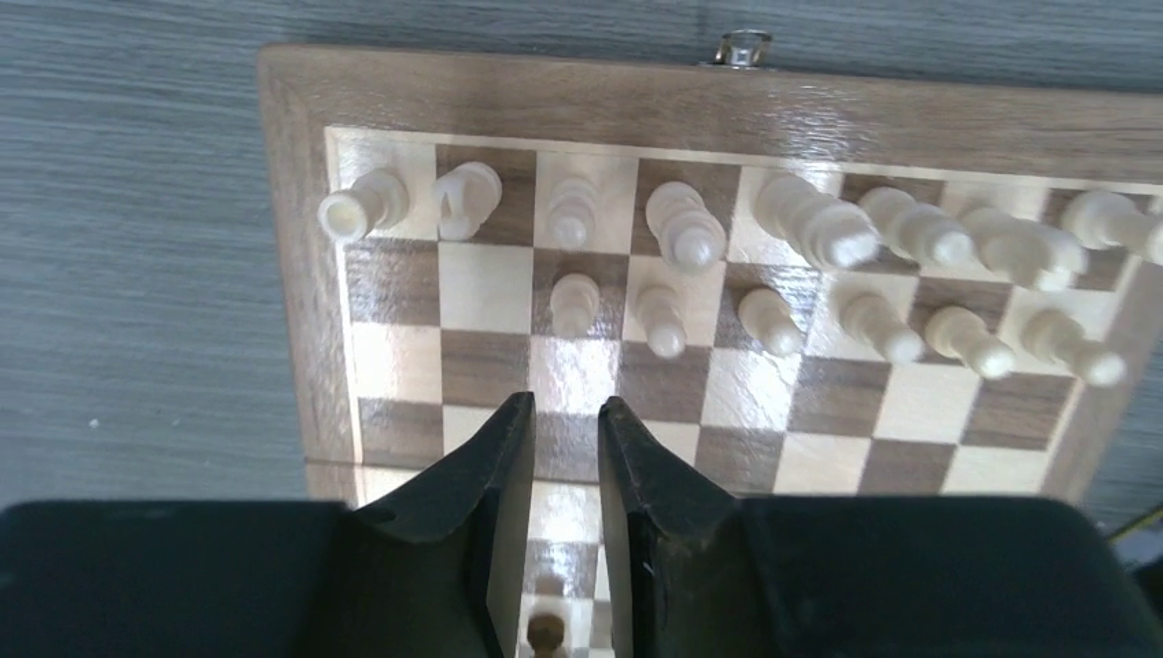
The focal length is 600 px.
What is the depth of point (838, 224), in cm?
13.3
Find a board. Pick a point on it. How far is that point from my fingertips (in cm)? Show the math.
Where the fingertips would meet: pixel (562, 408), depth ~ 14.9 cm
Board: pixel (417, 309), depth ~ 19.9 cm
Forward = object depth - fingertip depth = 19.9 - 14.9 = 5.0 cm
Right of the fingertips ~ -5.0 cm
Down from the fingertips ~ -2.7 cm
Total distance = sqrt(forward**2 + right**2 + down**2) = sqrt(5.0**2 + (-5.0)**2 + (-2.7)**2) = 7.6 cm
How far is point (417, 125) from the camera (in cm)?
17.6
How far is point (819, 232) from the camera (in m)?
0.135
